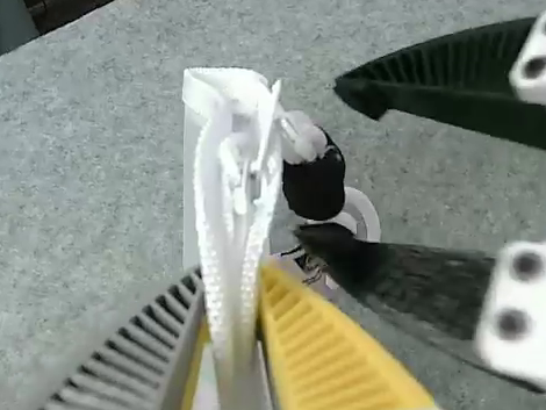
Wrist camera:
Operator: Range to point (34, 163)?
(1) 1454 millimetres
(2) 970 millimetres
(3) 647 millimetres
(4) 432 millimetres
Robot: 4
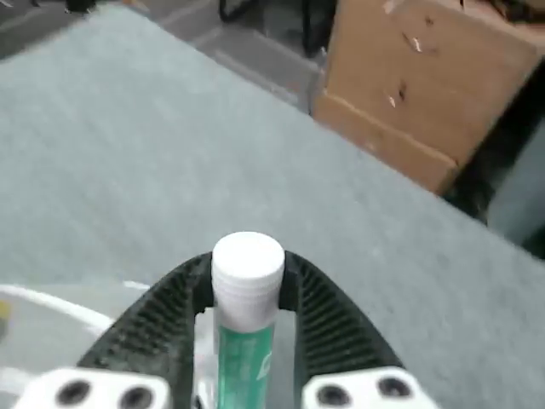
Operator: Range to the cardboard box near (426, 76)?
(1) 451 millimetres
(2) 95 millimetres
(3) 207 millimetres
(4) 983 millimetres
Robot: 4
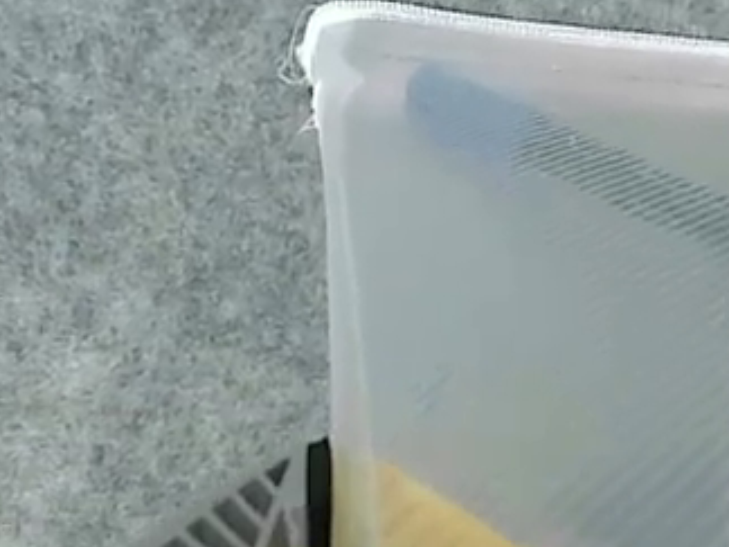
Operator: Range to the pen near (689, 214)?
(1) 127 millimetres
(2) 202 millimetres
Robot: 2
